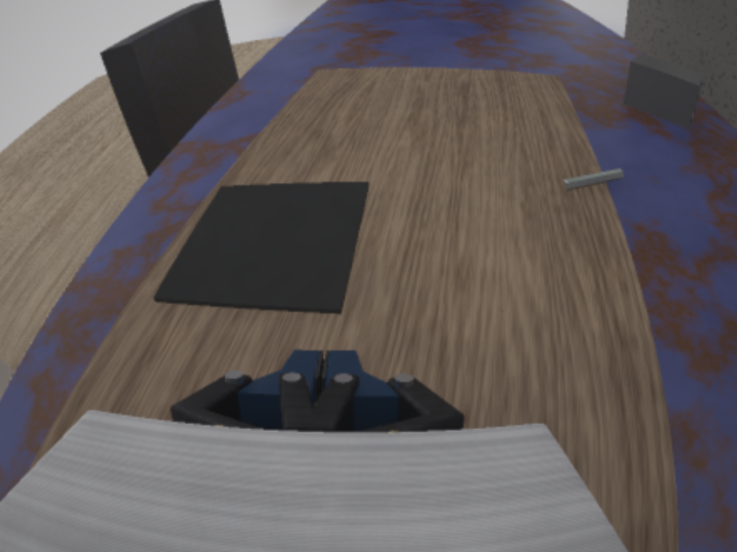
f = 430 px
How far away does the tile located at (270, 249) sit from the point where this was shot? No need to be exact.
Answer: 0.22 metres
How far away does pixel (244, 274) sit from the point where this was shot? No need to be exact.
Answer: 0.21 metres
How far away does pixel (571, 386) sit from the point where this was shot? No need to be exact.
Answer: 0.15 metres
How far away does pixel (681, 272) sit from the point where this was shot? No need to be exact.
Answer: 0.19 metres
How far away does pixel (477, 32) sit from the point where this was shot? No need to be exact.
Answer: 0.52 metres
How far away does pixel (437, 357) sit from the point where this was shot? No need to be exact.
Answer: 0.17 metres
